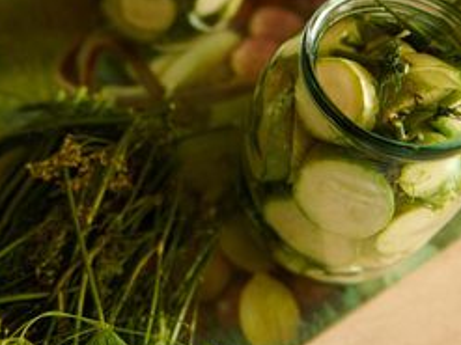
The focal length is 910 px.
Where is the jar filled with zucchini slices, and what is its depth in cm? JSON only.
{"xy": [370, 131], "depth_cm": 35.2}
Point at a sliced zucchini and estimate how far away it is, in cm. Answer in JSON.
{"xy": [344, 196], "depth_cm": 36.5}
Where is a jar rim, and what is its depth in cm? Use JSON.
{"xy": [422, 10], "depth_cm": 39.6}
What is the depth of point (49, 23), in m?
0.536
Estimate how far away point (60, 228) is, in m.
0.407
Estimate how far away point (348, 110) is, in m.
0.356
